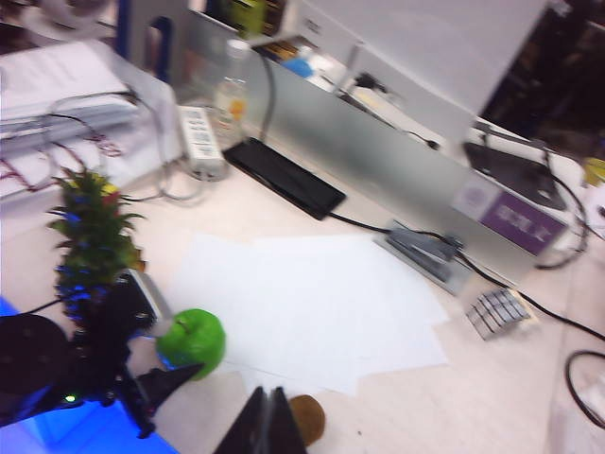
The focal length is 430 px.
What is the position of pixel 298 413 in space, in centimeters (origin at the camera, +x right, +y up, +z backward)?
(-1.1, -21.6, -49.5)

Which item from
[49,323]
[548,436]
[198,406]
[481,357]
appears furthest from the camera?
[481,357]

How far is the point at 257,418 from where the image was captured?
8.2 centimetres

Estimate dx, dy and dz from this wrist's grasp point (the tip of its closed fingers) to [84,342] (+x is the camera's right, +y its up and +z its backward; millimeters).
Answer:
(-206, -76, -320)

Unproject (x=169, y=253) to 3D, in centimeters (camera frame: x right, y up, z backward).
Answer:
(-21.7, -4.3, -67.5)

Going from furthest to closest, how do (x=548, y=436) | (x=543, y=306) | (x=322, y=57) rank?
(x=322, y=57) > (x=543, y=306) > (x=548, y=436)

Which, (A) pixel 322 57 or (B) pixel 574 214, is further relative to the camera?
(A) pixel 322 57

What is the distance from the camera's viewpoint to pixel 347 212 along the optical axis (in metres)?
0.866

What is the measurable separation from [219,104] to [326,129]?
22.4 centimetres

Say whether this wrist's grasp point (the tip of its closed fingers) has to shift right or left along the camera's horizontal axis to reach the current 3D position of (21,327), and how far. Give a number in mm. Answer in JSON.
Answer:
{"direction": "left", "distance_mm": 213}

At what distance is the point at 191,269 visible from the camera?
2.175ft

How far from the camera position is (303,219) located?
81.3 centimetres

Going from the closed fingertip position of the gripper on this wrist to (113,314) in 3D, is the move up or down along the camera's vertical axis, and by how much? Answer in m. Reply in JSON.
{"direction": "down", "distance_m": 0.047}

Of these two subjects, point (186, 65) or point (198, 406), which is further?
point (186, 65)

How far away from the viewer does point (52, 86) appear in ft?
2.511

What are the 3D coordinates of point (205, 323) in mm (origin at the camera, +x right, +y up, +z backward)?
(-119, -115, -502)

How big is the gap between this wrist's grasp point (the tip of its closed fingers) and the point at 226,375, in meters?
0.496

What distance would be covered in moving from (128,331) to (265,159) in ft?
1.876

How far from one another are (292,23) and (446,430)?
3.315ft

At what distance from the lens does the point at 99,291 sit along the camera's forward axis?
483 millimetres

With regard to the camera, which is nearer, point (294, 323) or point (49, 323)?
point (49, 323)

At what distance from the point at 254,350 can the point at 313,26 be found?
0.801 m

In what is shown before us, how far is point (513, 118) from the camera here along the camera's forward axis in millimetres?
2088

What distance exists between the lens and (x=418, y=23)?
0.852 m

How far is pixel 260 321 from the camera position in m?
0.628

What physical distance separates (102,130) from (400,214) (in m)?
0.595

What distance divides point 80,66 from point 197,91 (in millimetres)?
266
